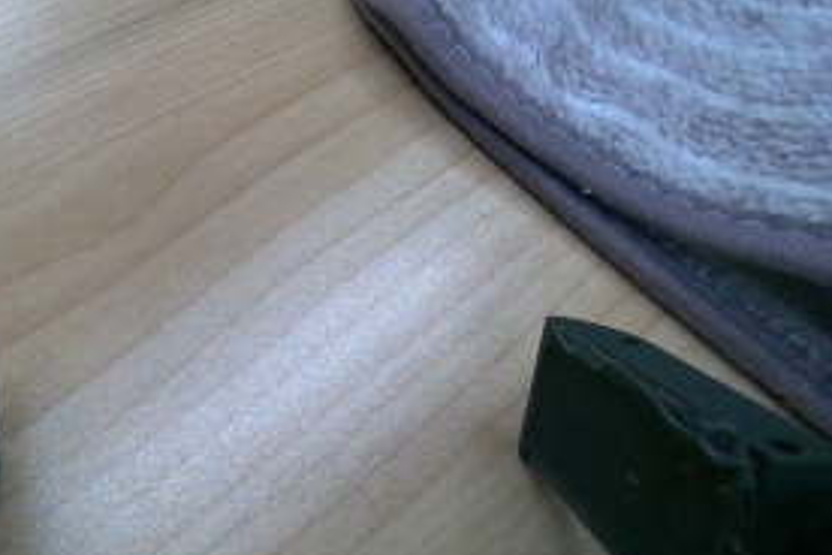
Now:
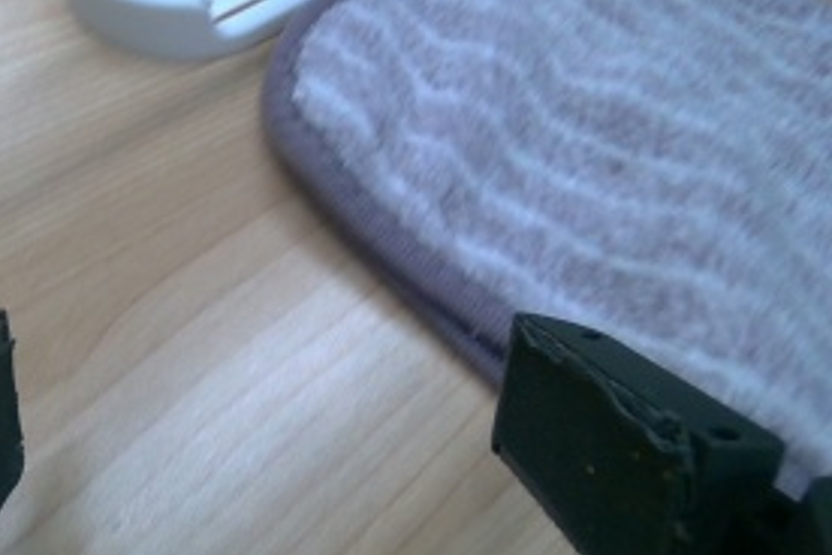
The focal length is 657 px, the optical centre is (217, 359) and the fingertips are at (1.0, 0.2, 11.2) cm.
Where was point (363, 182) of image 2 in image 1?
[462, 29]
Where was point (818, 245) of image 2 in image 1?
out of view
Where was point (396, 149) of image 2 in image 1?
[498, 2]
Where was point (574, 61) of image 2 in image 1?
out of view
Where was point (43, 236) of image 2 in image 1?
[105, 86]
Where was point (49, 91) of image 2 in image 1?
out of view
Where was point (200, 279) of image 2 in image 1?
[277, 133]
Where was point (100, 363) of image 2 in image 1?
[167, 212]
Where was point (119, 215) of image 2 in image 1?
[188, 68]
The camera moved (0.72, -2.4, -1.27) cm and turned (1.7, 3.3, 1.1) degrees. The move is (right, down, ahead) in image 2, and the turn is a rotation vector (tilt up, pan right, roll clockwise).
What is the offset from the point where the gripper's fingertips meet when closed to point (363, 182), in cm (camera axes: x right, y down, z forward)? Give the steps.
In image 1: (462, 29)
Lens distortion: small
Corrected for the turn = (462, 29) rotated by (-1.7, -3.3, -1.1) degrees = (411, 55)
Parallax in y = 55 - 182 = -127 px
Pixels from centre = 55 - 359 = -304 px
Depth = (focal length * move down - pixels from centre * move ahead) / parallax = (657 * (-2.4) - (-304) * (-1.27)) / (-127) = (-1576.8 - 386.08) / (-127) = -1962.88 / (-127) = 15.5 cm
Right of the camera = (x - centre x) * depth / focal length = (363 - 217) * 15.5 / 657 = 3.4 cm
Down from the camera = (y - centre y) * depth / focal length = (182 - 359) * 15.5 / 657 = -4.2 cm
From the fingertips = (right, down, depth) - fingertips = (3.4, -4.2, 15.5) - (1.0, 0.2, 11.2) = (2.4, -4.4, 4.3) cm
Between the fingers? no
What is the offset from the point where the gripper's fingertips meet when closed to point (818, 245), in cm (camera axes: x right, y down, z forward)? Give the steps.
In image 1: out of view, so can't triangulate
Estimated depth ≈ 15.1 cm
Right of the camera ≈ 14.0 cm
Down from the camera ≈ -2.6 cm
From the fingertips = (right, down, depth) - fingertips = (14.0, -2.6, 15.1) - (1.0, 0.2, 11.2) = (13.0, -2.8, 3.9) cm
Between the fingers? no
